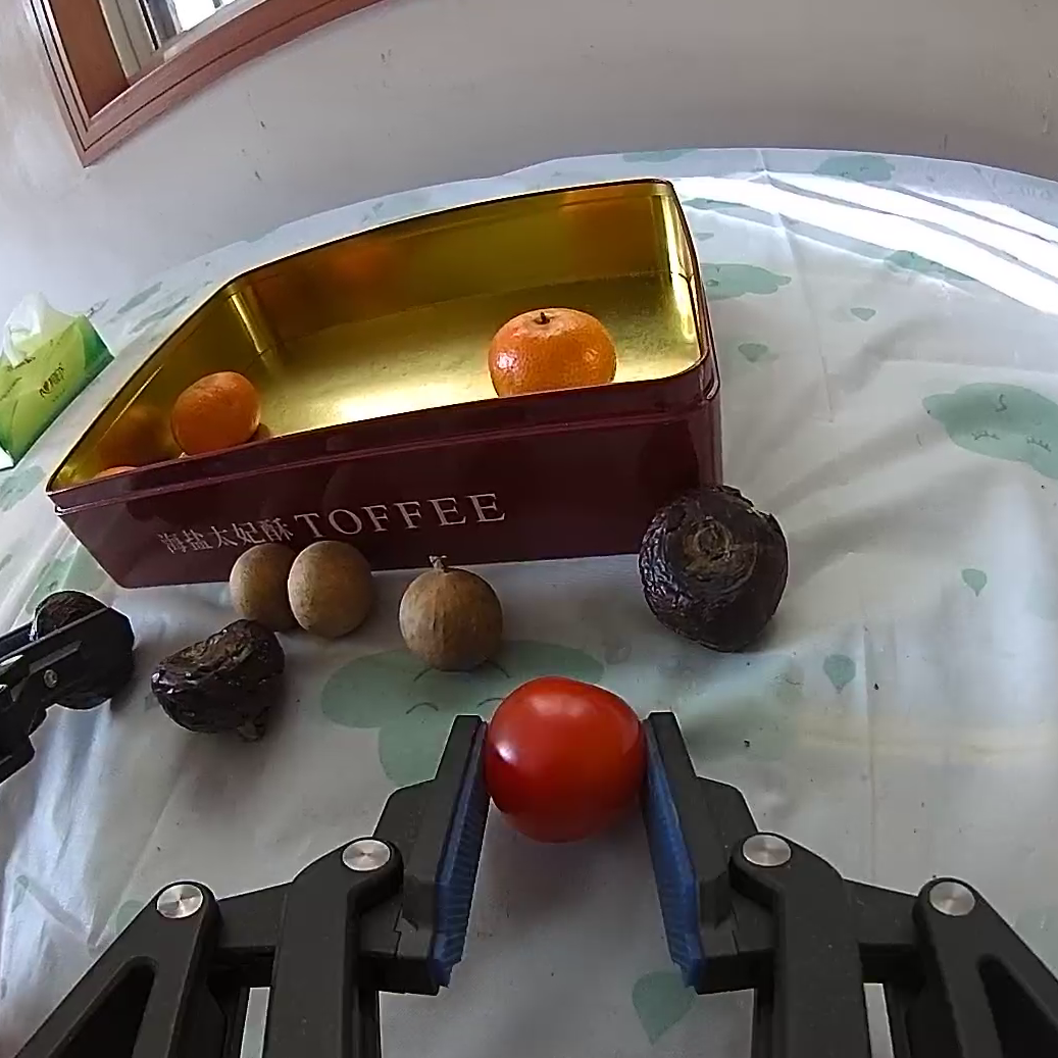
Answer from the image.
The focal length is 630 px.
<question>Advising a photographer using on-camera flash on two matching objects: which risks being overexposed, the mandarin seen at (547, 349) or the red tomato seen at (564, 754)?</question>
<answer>the red tomato</answer>
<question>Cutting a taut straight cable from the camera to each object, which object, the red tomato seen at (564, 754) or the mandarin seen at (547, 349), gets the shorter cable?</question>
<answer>the red tomato</answer>
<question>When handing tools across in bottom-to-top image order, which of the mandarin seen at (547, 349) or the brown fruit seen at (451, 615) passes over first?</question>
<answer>the brown fruit</answer>
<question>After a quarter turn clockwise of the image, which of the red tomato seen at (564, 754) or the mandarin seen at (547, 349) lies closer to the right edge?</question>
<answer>the mandarin</answer>
